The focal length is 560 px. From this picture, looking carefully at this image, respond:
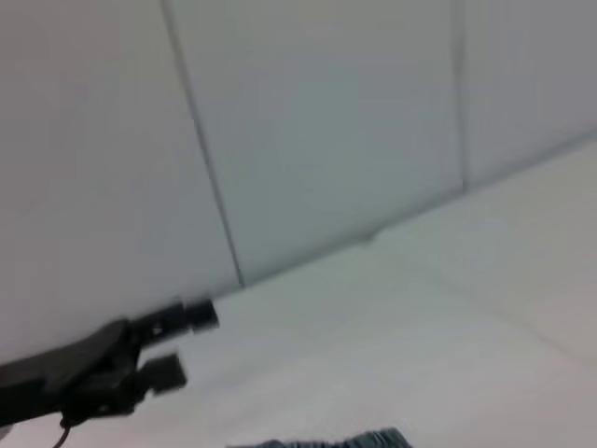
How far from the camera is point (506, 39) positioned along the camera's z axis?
83.3 centimetres

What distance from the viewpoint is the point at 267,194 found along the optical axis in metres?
0.772

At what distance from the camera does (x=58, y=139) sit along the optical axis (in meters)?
0.636

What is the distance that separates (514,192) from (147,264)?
22.23 inches

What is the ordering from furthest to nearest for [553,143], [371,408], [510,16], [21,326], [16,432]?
[553,143]
[510,16]
[21,326]
[16,432]
[371,408]

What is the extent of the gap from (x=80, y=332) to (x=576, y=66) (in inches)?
33.21

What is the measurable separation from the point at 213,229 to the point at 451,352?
13.79 inches

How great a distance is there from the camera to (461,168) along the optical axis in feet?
2.945

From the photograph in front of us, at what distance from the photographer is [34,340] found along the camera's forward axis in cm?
71.8

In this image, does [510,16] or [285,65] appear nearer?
[285,65]

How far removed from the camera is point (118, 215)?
69.8cm

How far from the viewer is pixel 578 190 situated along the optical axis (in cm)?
85.0

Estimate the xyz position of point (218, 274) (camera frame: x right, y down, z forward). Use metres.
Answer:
(-0.119, 0.068, 0.790)

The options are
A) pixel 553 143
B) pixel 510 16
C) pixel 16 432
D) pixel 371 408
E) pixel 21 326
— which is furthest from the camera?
pixel 553 143

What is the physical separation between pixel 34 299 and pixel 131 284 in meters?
0.114

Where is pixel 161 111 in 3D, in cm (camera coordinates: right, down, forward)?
(-16.8, -13.5, 67.0)

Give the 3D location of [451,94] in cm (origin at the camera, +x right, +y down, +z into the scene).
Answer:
(21.7, -19.3, 83.4)

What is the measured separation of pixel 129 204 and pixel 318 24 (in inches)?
12.74

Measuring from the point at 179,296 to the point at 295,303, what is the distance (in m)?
0.167

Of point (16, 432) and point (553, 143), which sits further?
point (553, 143)

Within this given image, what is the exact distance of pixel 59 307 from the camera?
715 mm

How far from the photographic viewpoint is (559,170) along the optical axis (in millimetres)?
932

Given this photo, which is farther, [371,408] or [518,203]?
[518,203]
